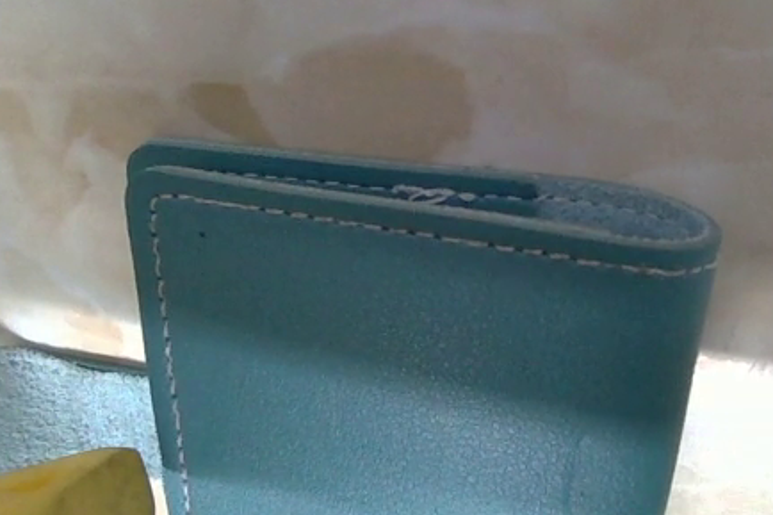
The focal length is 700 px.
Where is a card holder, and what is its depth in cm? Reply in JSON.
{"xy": [421, 369], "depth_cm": 8.4}
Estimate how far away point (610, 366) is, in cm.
7.8
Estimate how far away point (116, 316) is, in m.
0.11
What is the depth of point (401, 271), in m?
0.08
